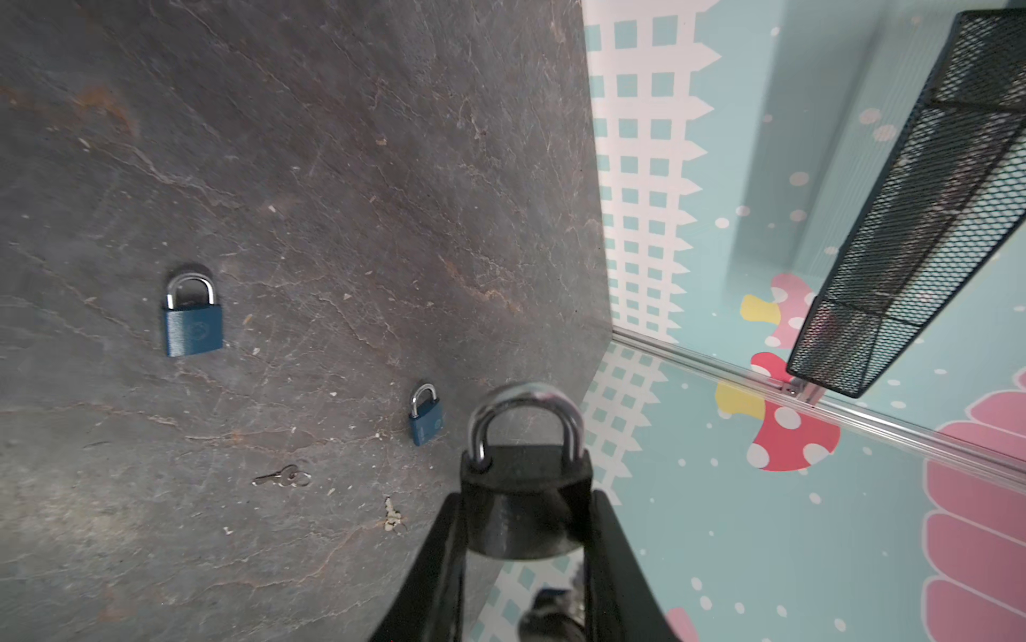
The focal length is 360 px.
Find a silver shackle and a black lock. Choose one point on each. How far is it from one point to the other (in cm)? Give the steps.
Silver shackle: pixel (536, 395), depth ≈ 8.1 cm
Black lock: pixel (525, 487), depth ≈ 8.2 cm
Gap in the image plane ≈ 2.0 cm
Depth gap = 8.2 − 8.1 = 0.1 cm
Straight-line distance = √(gap in the image plane² + depth gap²) = √(2.0² + 0.1²) = 2.0 cm
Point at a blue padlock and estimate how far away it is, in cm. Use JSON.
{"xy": [194, 324], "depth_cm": 19.5}
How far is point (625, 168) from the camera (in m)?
0.621
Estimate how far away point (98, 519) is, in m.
0.191
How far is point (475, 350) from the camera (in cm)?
44.2
